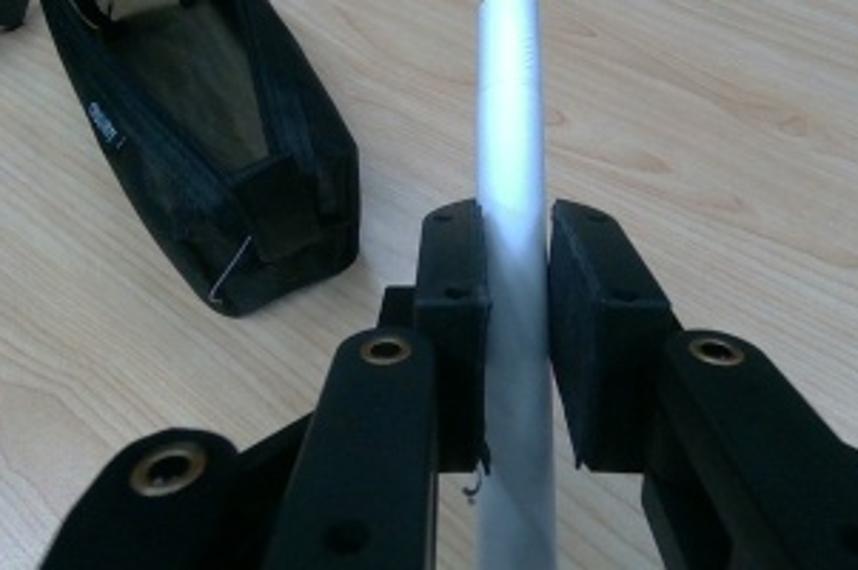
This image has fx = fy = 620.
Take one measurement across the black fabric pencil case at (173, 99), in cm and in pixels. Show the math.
True size ≈ 7.0 cm
Edge pixels: (100, 141), (290, 33)
Apparent size = √((290 - 100)² + (141 - 33)²) = 219 px
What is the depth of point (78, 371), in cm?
21.3
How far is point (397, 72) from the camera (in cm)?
30.1
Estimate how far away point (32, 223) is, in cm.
24.8
